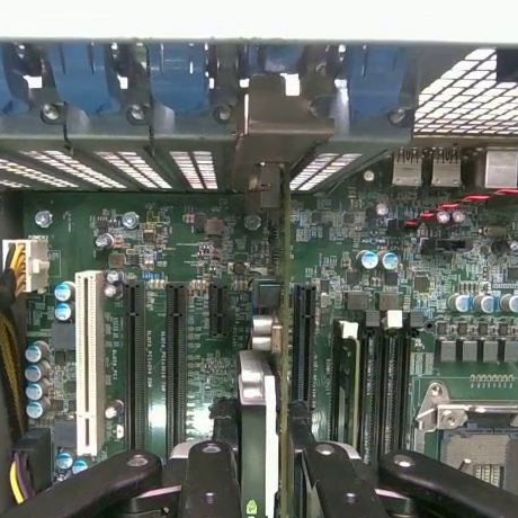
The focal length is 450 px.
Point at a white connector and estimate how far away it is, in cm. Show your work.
Pixel: (36, 247)
Endpoints: (25, 239), (25, 292)
Size in pixels = 292 - 239 = 53 px
Physical size ~ 2.3 cm
Depth = focal length * physical size / size in pixels = 450 * 2.3 / 53 = 19.5 cm
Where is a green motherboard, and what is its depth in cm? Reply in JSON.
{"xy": [194, 252], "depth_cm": 21.5}
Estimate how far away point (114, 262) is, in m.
0.214
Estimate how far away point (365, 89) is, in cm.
9.4
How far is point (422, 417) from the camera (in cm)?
21.9
